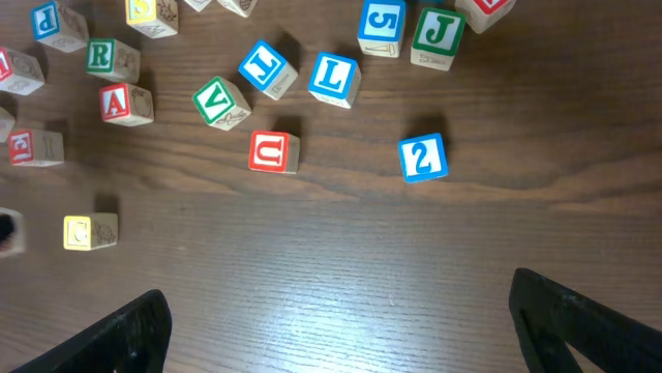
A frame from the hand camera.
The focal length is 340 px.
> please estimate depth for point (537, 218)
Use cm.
24.2
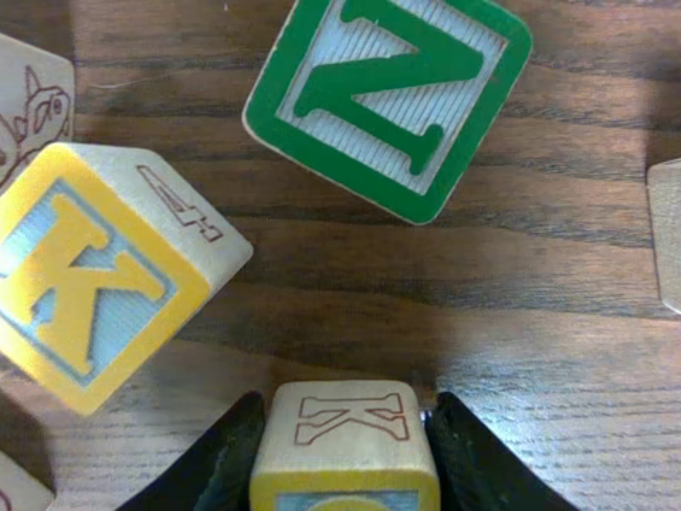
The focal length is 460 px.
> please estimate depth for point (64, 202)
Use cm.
6.3
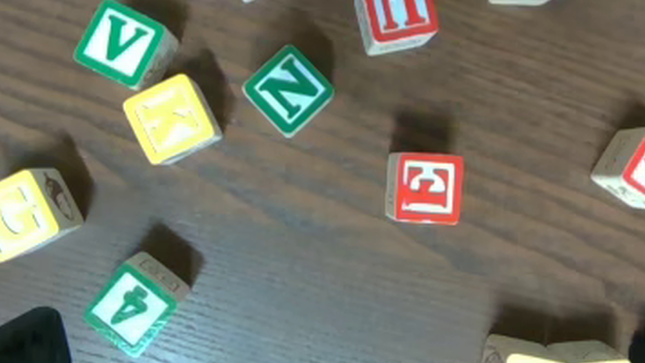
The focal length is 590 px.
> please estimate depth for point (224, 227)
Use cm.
28.5
